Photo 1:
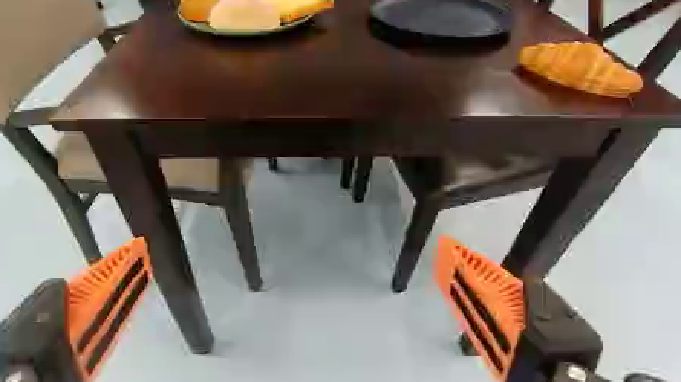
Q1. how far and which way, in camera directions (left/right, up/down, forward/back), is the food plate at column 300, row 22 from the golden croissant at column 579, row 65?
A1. 35.1 cm left, 12.6 cm up and 17.5 cm forward.

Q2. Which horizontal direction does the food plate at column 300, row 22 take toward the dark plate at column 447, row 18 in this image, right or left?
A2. Right.

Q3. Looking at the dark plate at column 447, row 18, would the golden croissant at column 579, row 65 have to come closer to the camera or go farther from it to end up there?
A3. Farther.

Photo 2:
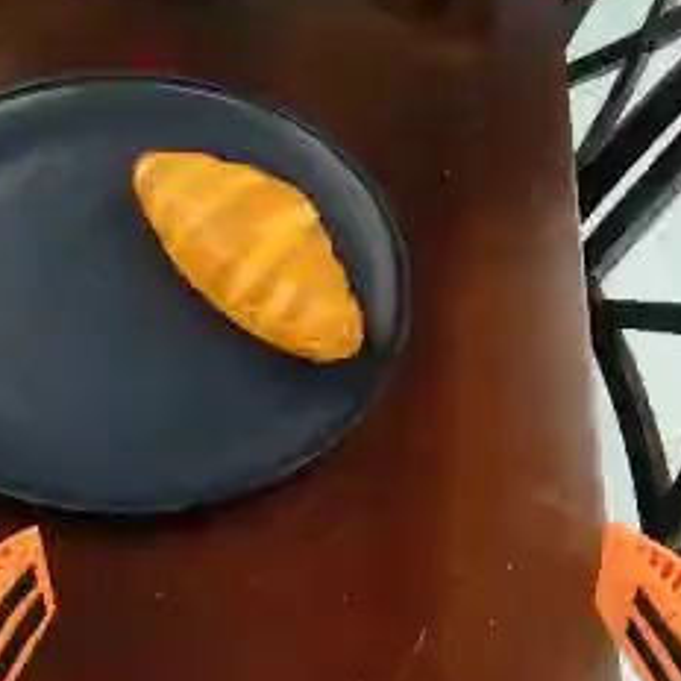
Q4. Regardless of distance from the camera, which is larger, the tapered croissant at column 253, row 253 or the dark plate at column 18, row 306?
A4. The dark plate.

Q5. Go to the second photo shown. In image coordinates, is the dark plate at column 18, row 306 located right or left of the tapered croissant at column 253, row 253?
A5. Left.

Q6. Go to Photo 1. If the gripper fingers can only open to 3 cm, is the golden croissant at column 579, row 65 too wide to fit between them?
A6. Yes.

